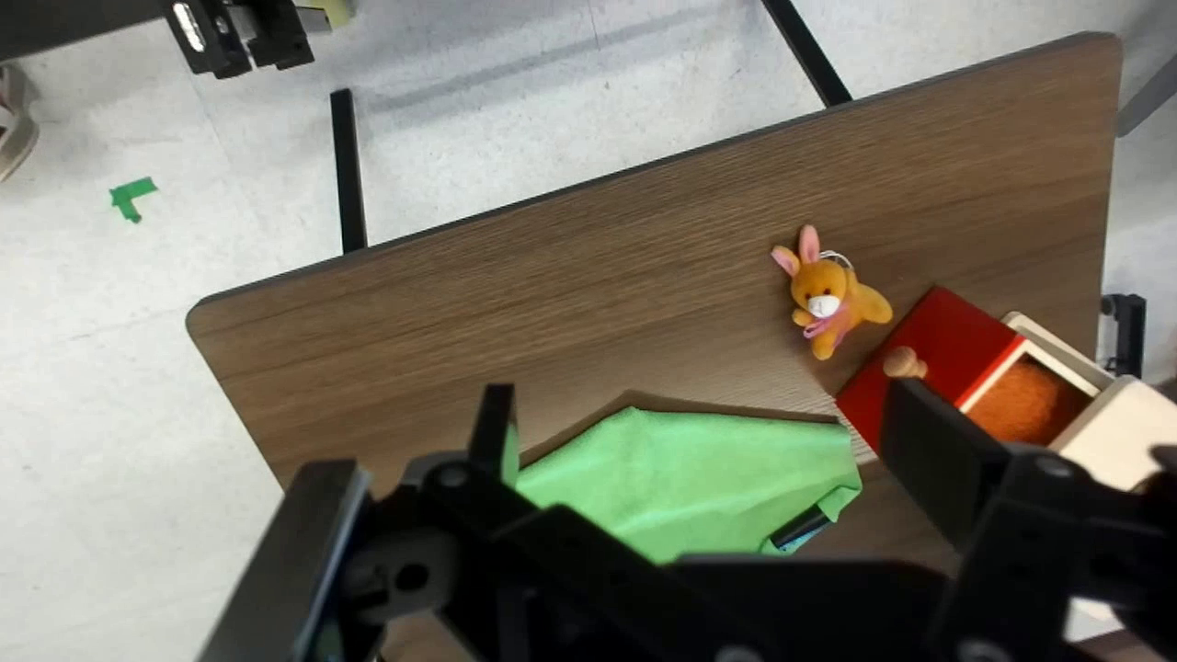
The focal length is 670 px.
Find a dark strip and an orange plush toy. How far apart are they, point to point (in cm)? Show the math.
Dark strip: pixel (806, 51), depth ≈ 84.0 cm
Orange plush toy: pixel (835, 300), depth ≈ 44.3 cm
Offset across the image ≈ 34.7 cm
Depth offset = 84.0 - 44.3 = 39.7 cm
Distance = √(offset across the image² + depth offset²) = √(34.7² + 39.7²) = 52.7 cm
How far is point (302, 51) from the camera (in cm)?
40.5
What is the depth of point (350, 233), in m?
0.936
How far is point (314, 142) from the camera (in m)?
1.093
